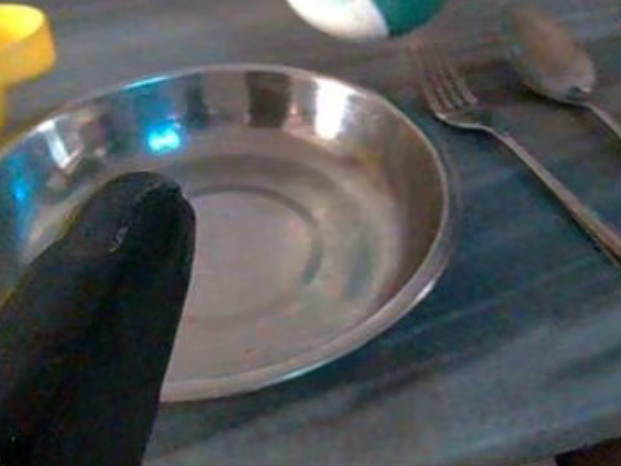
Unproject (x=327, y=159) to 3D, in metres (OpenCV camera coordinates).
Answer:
(0.007, -0.029, 0.267)

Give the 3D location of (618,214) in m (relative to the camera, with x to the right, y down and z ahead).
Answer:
(0.114, -0.007, 0.251)

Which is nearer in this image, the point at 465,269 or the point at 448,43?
the point at 465,269

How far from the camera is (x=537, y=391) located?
0.20 meters

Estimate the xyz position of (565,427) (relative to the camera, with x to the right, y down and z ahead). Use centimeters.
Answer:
(7.1, 5.4, 19.4)

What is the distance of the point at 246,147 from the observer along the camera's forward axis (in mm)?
275

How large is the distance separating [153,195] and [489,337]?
0.15 metres

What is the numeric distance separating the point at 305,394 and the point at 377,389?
0.02 metres

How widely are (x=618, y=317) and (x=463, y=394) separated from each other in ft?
0.20

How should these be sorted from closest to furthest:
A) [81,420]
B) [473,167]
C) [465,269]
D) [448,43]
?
1. [81,420]
2. [465,269]
3. [473,167]
4. [448,43]

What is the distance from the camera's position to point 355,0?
0.25m

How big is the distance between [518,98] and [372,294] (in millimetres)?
141

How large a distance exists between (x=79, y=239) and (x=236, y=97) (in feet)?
0.68

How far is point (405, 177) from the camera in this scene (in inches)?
9.63

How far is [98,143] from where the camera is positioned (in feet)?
0.87

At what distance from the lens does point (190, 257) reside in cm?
10.1

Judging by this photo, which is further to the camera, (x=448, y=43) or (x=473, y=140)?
(x=448, y=43)

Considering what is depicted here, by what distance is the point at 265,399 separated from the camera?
204mm

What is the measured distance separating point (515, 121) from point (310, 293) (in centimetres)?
13.2

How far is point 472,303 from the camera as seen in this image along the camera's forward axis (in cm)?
22.5

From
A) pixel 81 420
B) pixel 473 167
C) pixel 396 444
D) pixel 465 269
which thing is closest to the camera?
pixel 81 420

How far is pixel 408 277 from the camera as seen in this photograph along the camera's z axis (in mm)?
212
